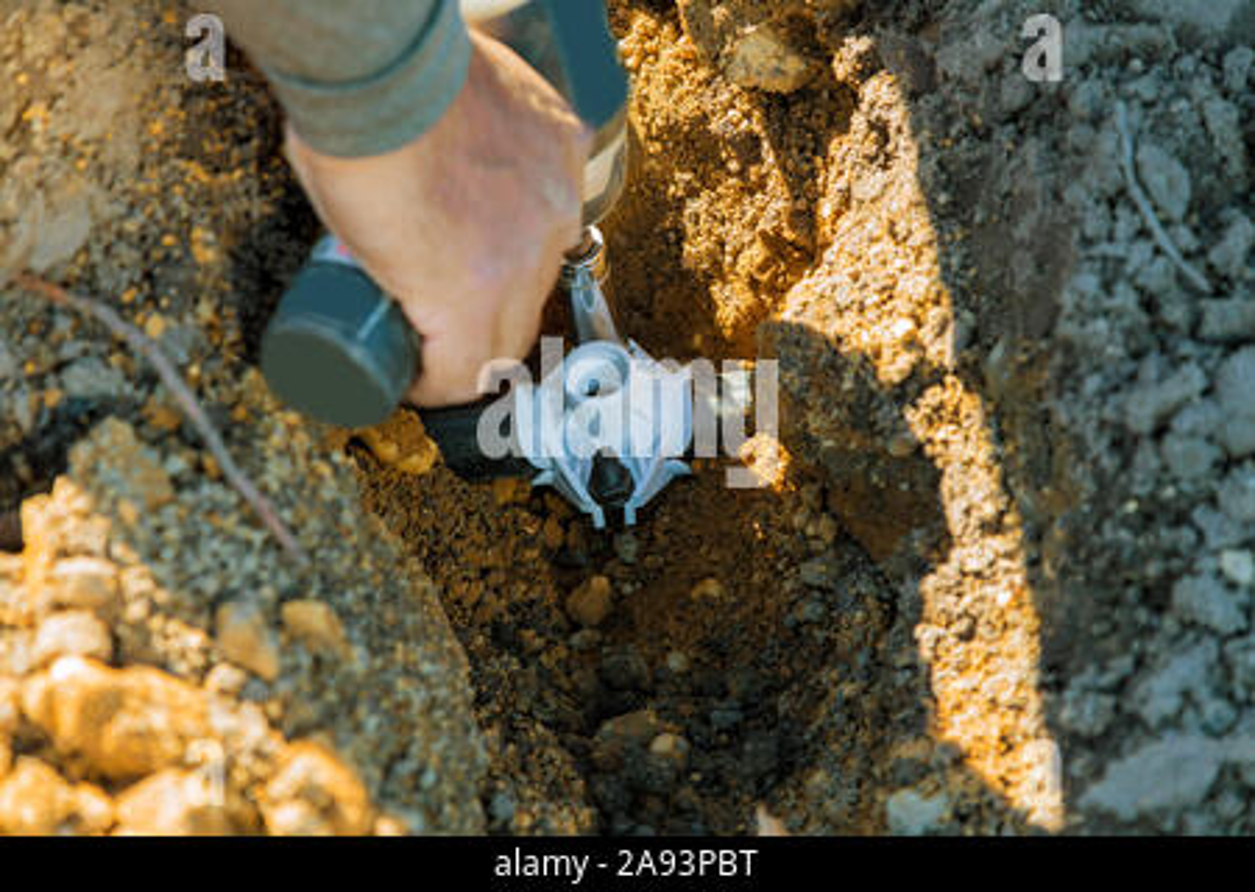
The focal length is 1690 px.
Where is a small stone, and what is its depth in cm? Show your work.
Pixel: (115, 714)
Endpoints: (23, 698), (210, 734)
Size in the image = sqrt((210 - 23)^2 + (734 - 698)^2) = 190 px
Physical size: about 5.7 cm
Distance from the camera = focal length * physical size / size in the image = 1690 * 5.7 / 190 = 50.7 cm
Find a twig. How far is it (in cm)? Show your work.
Pixel: (182, 402)
Endpoints: (29, 274), (308, 561)
Size in the image = sqrt((308 - 29)^2 + (561 - 274)^2) = 400 px
Physical size: about 13.1 cm
Distance from the camera = focal length * physical size / size in the image = 1690 * 13.1 / 400 = 55.3 cm
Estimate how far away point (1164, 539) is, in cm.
54.0
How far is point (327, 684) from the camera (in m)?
0.53
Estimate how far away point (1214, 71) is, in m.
0.58
